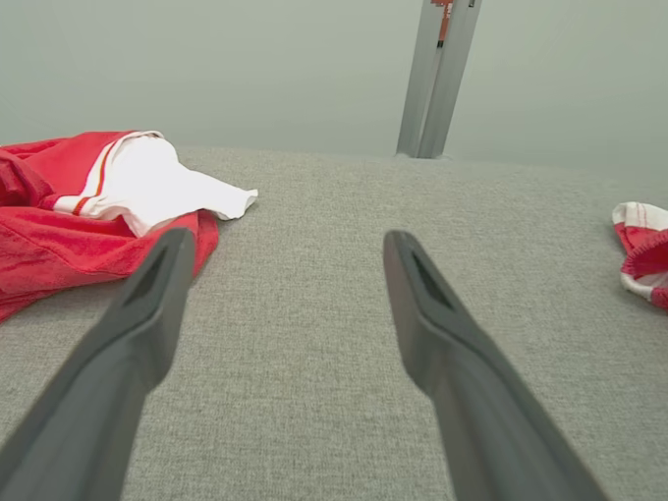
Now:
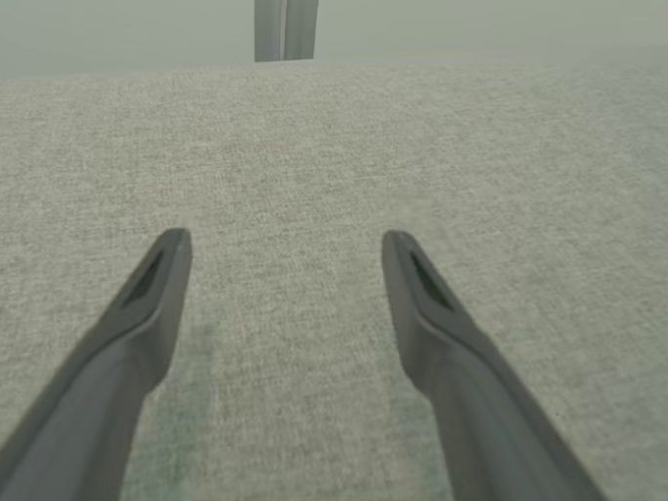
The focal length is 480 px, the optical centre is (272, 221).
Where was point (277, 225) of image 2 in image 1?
[429, 250]
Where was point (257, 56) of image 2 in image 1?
[399, 148]
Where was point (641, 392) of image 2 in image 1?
[590, 340]
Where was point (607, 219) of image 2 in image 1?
[605, 275]
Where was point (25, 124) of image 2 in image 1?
[293, 182]
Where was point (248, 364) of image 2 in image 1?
hidden
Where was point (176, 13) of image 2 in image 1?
[344, 107]
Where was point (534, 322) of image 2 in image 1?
[548, 307]
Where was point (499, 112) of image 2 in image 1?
[563, 212]
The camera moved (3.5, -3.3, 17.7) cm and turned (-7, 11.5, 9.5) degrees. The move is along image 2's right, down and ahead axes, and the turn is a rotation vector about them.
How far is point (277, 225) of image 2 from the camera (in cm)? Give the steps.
Match in image 1: (429, 250)
Lens distortion: small
Corrected for the turn = (429, 250) rotated by (7, -11.5, -9.5) degrees = (326, 174)
Parallax in y = 174 − 225 = -51 px
Pixels from centre = 174 − 221 = -47 px
Depth = (focal length × move down − pixels from centre × move ahead) / parallax = (480 × (-3.3) − (-47) × 17.7) / (-51) = (-1584 − (-831.9)) / (-51) = -752.1 / (-51) = 14.7 cm
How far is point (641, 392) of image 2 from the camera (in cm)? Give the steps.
Match in image 1: (590, 340)
Lens distortion: too large to triangulate
Depth by eye ≈ 10.8 cm
